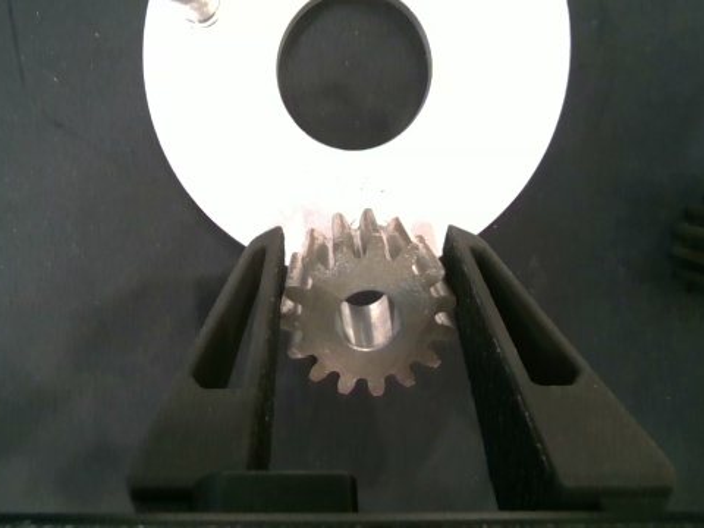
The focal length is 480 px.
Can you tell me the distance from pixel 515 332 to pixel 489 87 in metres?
0.094

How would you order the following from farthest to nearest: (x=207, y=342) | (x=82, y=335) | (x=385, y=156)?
(x=82, y=335) → (x=385, y=156) → (x=207, y=342)

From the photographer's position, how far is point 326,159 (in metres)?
0.158

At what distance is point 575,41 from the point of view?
0.529 feet

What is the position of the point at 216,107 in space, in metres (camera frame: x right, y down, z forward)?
(-0.045, -0.052, 0.155)

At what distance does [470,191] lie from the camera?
0.164 meters

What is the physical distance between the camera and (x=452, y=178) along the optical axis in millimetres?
163

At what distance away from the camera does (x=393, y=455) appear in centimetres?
19.5

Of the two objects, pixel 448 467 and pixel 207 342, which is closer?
pixel 207 342

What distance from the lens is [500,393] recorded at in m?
0.083

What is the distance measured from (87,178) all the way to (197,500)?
144mm

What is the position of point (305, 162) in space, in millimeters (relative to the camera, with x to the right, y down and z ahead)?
(-16, -34, 158)

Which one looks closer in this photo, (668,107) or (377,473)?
(668,107)

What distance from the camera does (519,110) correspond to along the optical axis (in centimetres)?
15.9

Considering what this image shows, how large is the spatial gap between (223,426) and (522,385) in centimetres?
4.7

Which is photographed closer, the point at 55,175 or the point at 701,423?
the point at 55,175

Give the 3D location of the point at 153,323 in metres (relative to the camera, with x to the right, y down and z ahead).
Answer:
(-0.077, 0.023, 0.180)

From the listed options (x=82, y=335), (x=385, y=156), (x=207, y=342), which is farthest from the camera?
(x=82, y=335)

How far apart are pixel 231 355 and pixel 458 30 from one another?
125 millimetres

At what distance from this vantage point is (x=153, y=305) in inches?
7.01

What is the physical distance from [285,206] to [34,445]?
150mm

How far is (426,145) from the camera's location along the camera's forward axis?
160mm
